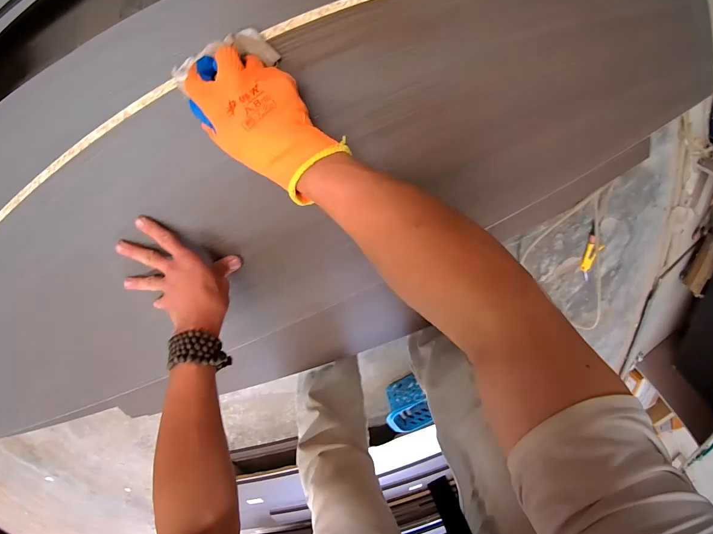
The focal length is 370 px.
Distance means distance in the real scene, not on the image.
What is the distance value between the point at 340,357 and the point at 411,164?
414 millimetres

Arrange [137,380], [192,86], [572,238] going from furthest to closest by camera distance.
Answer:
1. [572,238]
2. [137,380]
3. [192,86]

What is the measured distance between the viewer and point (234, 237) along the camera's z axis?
0.492 m

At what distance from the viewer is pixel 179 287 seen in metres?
0.417

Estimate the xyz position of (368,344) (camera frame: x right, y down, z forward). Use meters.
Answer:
(0.026, 0.159, 0.748)

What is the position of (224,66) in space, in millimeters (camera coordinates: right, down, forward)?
(-129, -197, 310)

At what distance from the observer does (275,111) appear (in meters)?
0.334

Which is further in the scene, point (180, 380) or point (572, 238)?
point (572, 238)

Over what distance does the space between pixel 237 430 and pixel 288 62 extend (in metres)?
1.145

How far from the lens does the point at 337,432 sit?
0.553 m

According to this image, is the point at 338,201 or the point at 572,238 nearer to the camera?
the point at 338,201

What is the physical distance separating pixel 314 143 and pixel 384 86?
0.476 ft

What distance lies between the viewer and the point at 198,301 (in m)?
0.409

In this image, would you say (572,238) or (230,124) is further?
(572,238)

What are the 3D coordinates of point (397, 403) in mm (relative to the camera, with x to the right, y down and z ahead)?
(133, 438, 1128)

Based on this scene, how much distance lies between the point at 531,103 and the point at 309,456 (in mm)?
649

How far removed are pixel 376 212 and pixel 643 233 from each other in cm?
149.6

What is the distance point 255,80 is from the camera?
0.322 meters

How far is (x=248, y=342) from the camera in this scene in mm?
586

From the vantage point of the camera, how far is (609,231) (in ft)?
3.656

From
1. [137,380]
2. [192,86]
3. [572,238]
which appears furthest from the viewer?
[572,238]

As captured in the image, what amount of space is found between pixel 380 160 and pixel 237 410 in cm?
94.0

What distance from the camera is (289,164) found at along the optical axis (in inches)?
13.88
